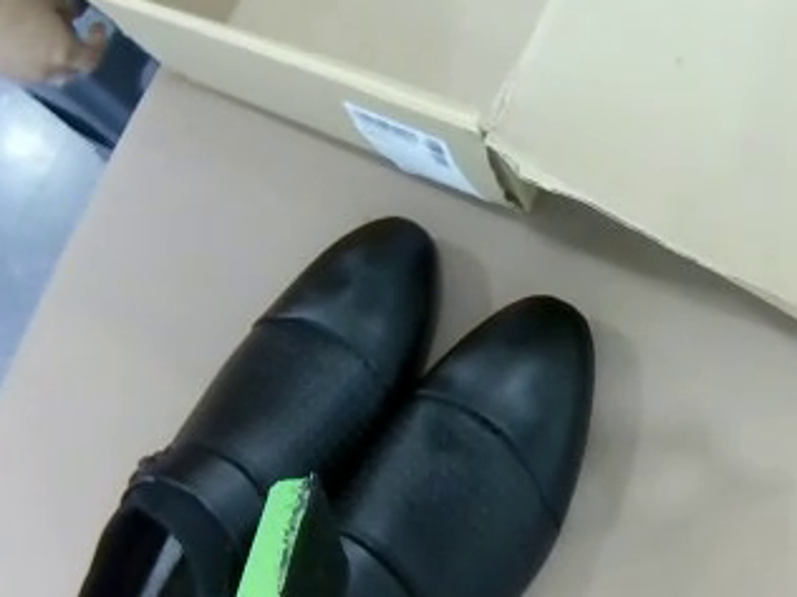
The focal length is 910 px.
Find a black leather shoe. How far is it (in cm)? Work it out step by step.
Position in the image: (450, 515)
Opposite edges: (361, 470), (531, 579)
Size in the image = sqrt((531 - 361)^2 + (579 - 470)^2) = 202 px
Physical size: about 8.9 cm
Distance from the camera = focal length * physical size / size in the image = 910 * 8.9 / 202 = 40.1 cm
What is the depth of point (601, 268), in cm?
43.1
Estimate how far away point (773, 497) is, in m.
0.393
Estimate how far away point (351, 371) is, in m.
0.399
